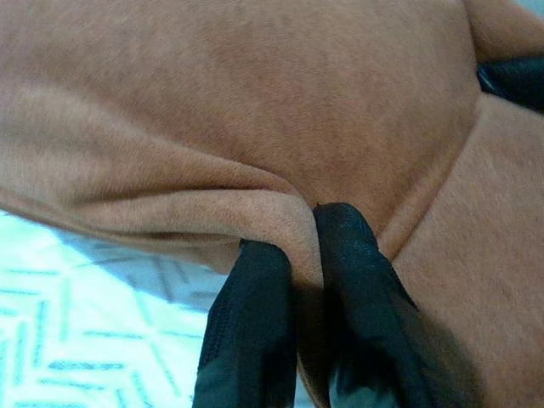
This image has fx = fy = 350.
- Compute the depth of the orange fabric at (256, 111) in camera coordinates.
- 88 mm.
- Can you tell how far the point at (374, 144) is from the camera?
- 98 mm.
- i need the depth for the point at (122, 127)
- 82 mm.
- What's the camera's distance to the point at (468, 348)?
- 79 mm.
